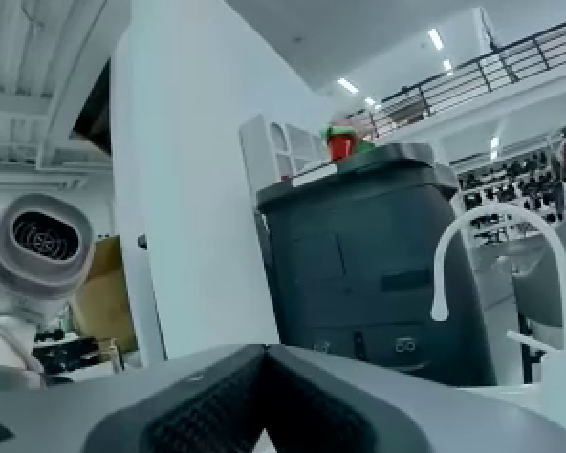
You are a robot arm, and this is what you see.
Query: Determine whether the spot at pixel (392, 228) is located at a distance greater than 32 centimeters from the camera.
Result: Yes.
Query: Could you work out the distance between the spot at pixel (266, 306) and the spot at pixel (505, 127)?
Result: Roughly 636.3 centimeters.
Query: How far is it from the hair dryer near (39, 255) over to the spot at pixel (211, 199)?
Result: Roughly 61.5 centimeters.
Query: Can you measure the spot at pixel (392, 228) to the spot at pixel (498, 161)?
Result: Roughly 609.4 centimeters.
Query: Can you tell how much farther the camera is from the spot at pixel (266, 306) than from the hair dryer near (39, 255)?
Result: Roughly 66.9 centimeters.
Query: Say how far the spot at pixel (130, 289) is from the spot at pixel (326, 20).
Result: Roughly 551.3 centimeters.
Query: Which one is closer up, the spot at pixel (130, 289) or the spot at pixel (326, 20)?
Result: The spot at pixel (130, 289).
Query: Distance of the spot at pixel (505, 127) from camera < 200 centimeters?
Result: No.
